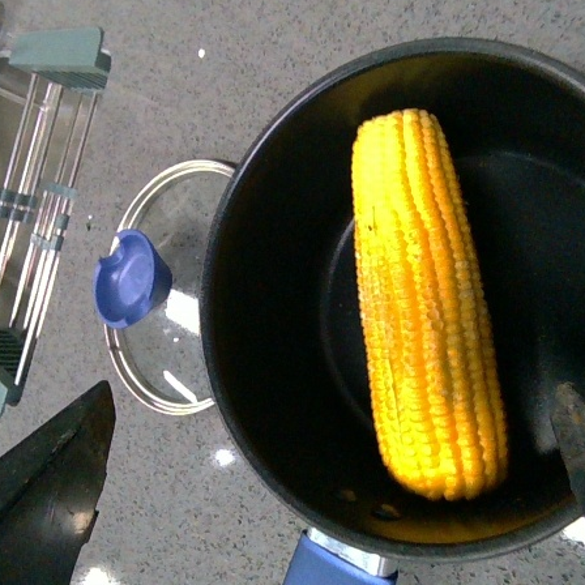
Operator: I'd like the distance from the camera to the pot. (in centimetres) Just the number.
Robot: 25
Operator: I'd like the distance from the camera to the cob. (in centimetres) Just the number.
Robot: 19
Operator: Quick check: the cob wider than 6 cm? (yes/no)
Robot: no
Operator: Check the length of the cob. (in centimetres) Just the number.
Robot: 15
